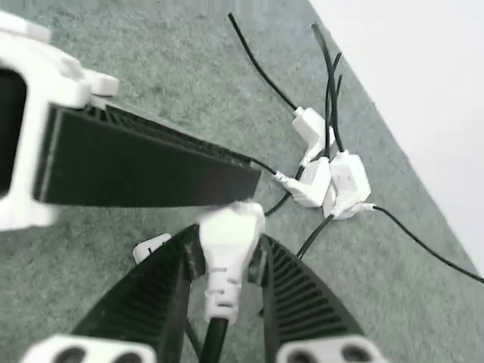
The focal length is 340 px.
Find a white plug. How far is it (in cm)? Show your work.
Pixel: (224, 265)
Edges: (232, 206), (232, 324)
Size in the image = 324 - 206 = 118 px
Physical size ~ 4.1 cm
Distance = focal length * physical size / size in the image = 340 * 4.1 / 118 = 11.8 cm
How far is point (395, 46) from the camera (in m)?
0.461
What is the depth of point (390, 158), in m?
0.481
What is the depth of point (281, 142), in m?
0.398
